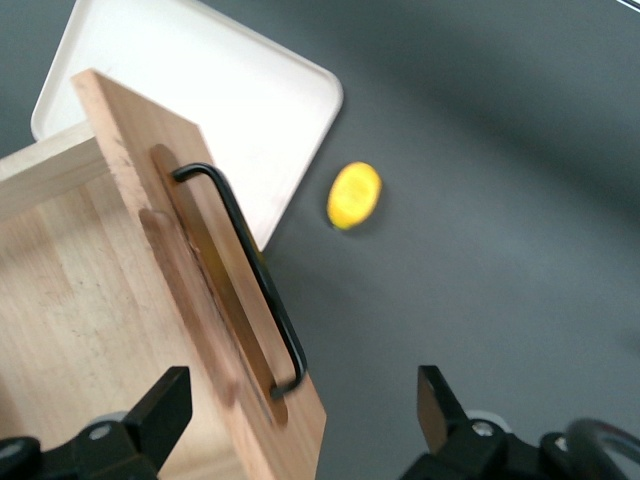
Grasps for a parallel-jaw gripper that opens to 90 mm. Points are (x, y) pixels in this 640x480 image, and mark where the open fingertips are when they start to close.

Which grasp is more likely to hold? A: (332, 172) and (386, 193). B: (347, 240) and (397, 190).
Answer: A

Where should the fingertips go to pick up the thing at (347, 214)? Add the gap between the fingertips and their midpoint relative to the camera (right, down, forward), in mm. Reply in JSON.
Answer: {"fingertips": [[327, 186], [381, 206]], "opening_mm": 73, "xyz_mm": [38, -56, 489]}

